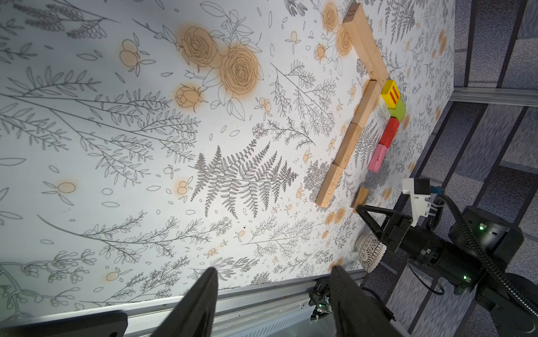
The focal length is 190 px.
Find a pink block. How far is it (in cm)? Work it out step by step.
Location: (374, 165)
Opposite edges: (372, 170), (383, 145)
Apparent size = √((383 − 372)² + (170 − 145)²) = 27 px
Actual size ≈ 6.0 cm
Depth = focal length × actual size ÷ apparent size = 190 × 6.0 ÷ 27 = 42.2 cm
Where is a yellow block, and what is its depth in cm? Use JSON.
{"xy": [389, 93], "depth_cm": 36.2}
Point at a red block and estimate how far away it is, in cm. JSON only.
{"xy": [391, 129], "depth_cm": 42.7}
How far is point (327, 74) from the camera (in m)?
0.263
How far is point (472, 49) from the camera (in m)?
0.573
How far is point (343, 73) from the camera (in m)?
0.282
